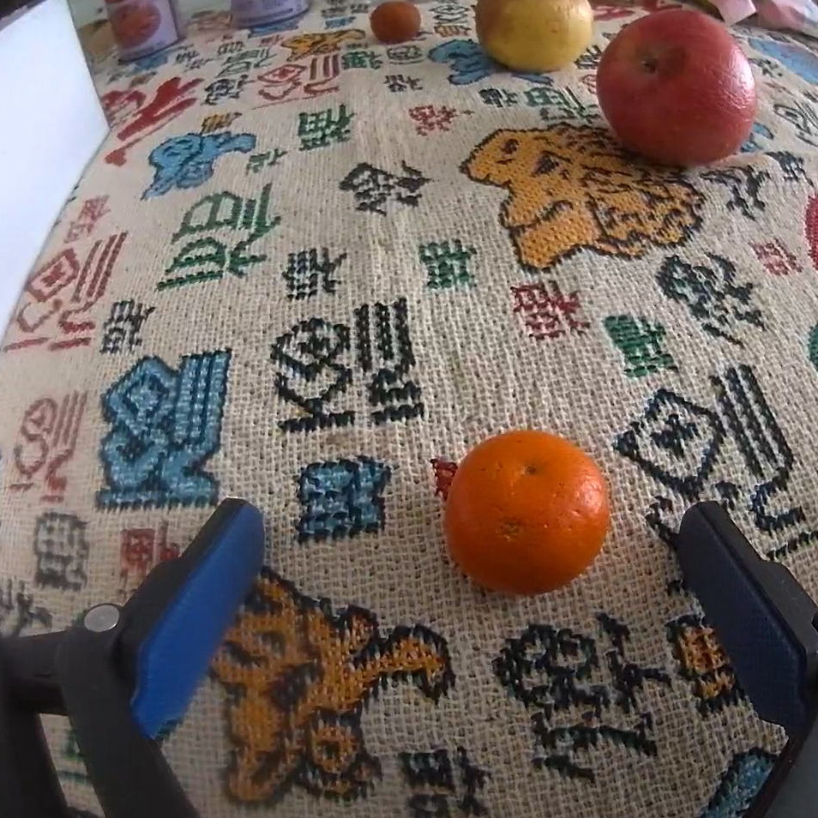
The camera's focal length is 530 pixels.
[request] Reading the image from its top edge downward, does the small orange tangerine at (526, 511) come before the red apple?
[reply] no
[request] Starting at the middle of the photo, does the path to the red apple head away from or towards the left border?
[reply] away from
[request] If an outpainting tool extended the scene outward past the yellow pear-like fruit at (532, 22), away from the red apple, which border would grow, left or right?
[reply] left
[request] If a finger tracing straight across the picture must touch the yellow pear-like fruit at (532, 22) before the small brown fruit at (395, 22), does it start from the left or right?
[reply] right
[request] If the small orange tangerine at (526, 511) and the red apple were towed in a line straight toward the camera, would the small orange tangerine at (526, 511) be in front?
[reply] yes
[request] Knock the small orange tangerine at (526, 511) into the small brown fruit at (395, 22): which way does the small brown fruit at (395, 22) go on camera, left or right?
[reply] left
